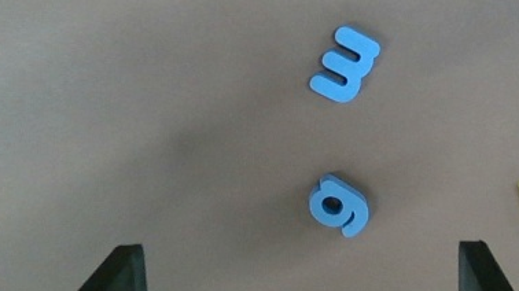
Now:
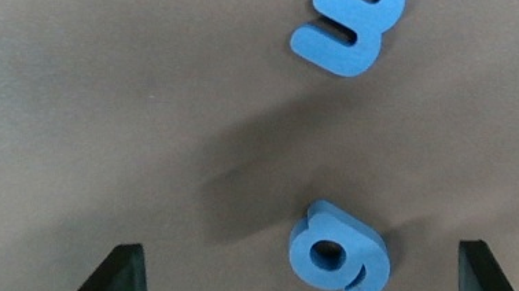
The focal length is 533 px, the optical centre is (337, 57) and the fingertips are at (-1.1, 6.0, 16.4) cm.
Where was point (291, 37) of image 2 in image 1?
[310, 80]
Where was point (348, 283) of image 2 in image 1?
[344, 222]
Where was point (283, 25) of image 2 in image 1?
[304, 73]
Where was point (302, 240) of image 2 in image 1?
[317, 197]
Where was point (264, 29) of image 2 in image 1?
[293, 75]
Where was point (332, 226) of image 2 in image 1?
[334, 188]
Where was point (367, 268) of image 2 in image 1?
[355, 213]
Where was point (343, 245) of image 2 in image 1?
[341, 199]
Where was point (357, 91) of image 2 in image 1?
[348, 109]
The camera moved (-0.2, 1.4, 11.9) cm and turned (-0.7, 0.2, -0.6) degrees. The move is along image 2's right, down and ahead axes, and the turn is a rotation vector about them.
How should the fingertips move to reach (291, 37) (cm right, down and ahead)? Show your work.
Match in image 1: (310, 80)
Lens distortion: small
Corrected for the turn = (310, 80) rotated by (0.7, -0.2, 0.6) degrees = (308, 73)
Parallax in y = 73 - 37 = 36 px
Pixels from centre = 73 - 57 = 16 px
Depth = (focal length * move down - pixels from centre * move ahead) / parallax = (533 * 1.4 - 16 * 11.9) / 36 = (746.2 - 190.4) / 36 = 555.8 / 36 = 15.4 cm
Right of the camera = (x - centre x) * depth / focal length = (291 - 337) * 15.4 / 533 = -1.3 cm
Down from the camera = (y - centre y) * depth / focal length = (37 - 57) * 15.4 / 533 = -0.6 cm
From the fingertips = (right, down, depth) - fingertips = (-1.3, -0.6, 15.4) - (-1.1, 6.0, 16.4) = (-0.2, -6.6, -1.0) cm
Would closing now pinch that exact spot? no
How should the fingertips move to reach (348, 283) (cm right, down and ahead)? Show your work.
Match in image 1: (344, 222)
Lens distortion: small
Corrected for the turn = (344, 222) rotated by (0.7, -0.2, 0.6) degrees = (340, 215)
Parallax in y = 215 - 283 = -68 px
Pixels from centre = 215 - 57 = 158 px
Depth = (focal length * move down - pixels from centre * move ahead) / parallax = (533 * 1.4 - 158 * 11.9) / (-68) = (746.2 - 1880.2) / (-68) = -1134 / (-68) = 16.7 cm
Right of the camera = (x - centre x) * depth / focal length = (348 - 337) * 16.7 / 533 = 0.3 cm
Down from the camera = (y - centre y) * depth / focal length = (283 - 57) * 16.7 / 533 = 7.1 cm
From the fingertips = (right, down, depth) - fingertips = (0.3, 7.1, 16.7) - (-1.1, 6.0, 16.4) = (1.4, 1.1, 0.3) cm
Would closing now pinch that exact spot? maybe
